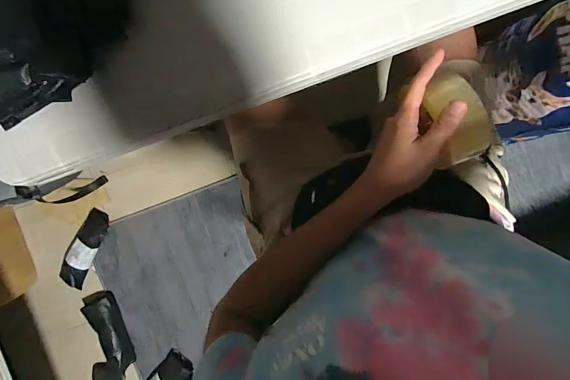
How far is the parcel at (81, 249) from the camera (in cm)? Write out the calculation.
Endpoints: (101, 210), (67, 285)
Physical span ≈ 29.8 cm
Apparent span = √((101 − 67)² + (285 − 210)²) = 82 px
Focal length ≈ 320 px
Distance from the camera = focal length × physical span ÷ apparent span = 320 × 29.8 ÷ 82 = 116.3 cm
